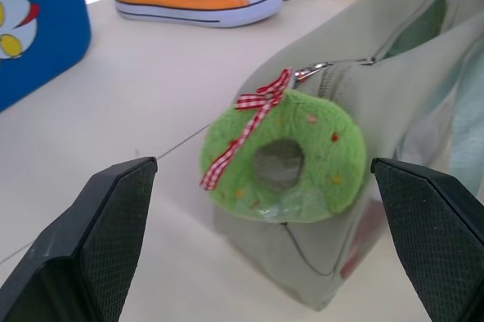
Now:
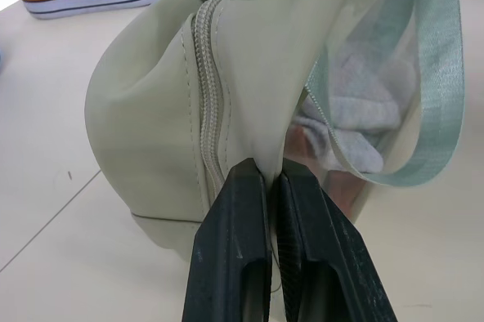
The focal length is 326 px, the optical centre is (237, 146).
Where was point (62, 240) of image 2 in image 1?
hidden
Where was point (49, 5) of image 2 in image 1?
[136, 9]
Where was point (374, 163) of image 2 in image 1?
hidden
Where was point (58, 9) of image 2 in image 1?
[143, 13]
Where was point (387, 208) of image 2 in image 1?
hidden
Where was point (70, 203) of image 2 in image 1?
hidden
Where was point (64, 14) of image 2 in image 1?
[147, 19]
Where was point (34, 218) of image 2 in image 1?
hidden
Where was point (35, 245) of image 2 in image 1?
hidden
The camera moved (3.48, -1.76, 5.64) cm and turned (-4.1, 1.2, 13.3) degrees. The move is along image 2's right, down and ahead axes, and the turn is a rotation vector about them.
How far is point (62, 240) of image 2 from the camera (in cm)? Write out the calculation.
In image 1: hidden, so can't triangulate
Depth ≈ 22.7 cm
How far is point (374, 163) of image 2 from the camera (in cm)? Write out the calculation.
In image 1: hidden, so can't triangulate
Depth ≈ 20.1 cm
